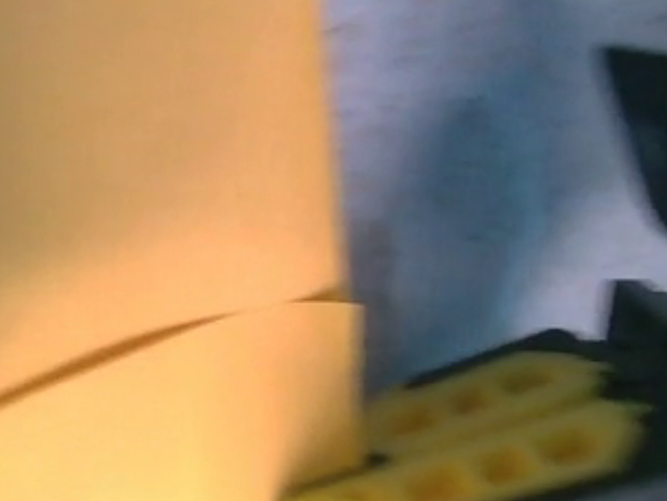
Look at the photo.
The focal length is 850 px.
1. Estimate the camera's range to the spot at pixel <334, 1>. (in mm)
The camera is 155 millimetres from the spot at pixel <334, 1>.
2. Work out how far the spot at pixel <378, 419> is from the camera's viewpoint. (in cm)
Close to 17.4 centimetres.
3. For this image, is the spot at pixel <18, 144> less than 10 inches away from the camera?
Yes
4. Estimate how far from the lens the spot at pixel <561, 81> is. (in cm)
About 23.6 centimetres from the camera.
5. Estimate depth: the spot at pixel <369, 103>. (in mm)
About 170 millimetres from the camera.
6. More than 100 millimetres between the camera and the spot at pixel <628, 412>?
Yes
